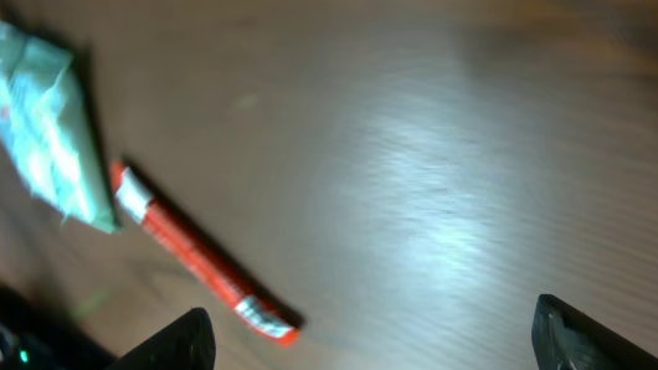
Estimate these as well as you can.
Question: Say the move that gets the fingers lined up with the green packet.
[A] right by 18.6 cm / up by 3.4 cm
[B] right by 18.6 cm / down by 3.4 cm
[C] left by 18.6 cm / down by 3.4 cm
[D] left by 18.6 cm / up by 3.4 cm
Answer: [D]

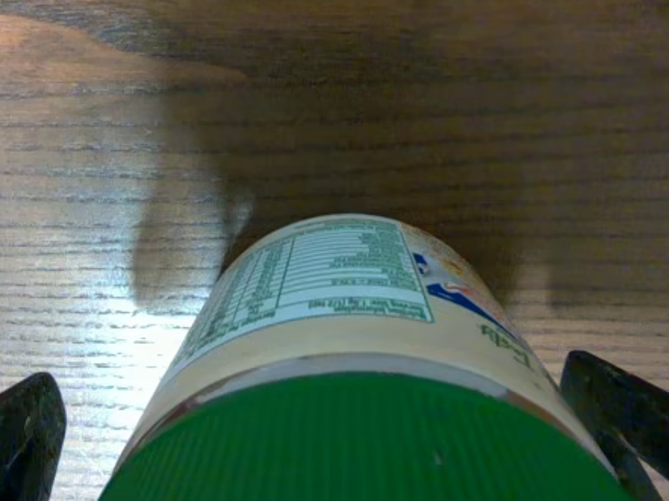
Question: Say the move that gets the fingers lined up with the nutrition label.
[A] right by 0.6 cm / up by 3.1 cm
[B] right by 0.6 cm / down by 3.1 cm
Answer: [A]

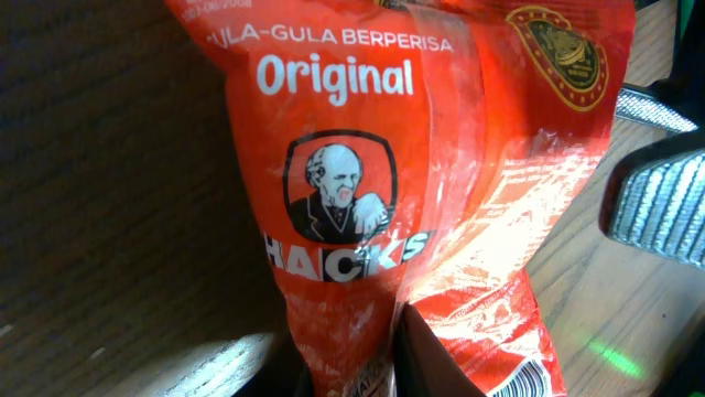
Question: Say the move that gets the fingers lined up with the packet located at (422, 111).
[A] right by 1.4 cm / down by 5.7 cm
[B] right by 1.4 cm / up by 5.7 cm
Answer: [B]

